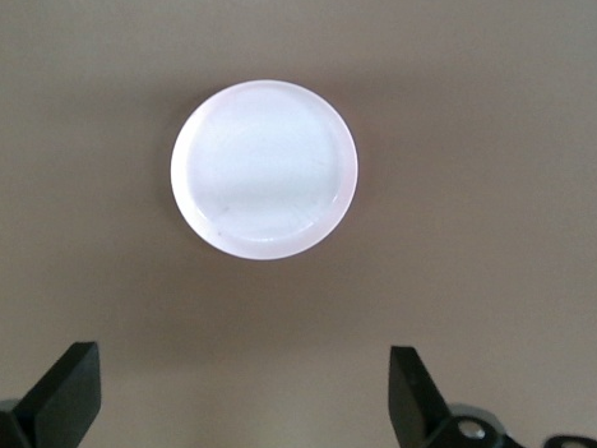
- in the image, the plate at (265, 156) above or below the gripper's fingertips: Above.
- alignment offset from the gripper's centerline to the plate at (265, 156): 0.1 centimeters to the left, 4.2 centimeters up.
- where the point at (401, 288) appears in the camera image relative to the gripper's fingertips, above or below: Above.
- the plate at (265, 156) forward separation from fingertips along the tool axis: 34.4 centimeters.
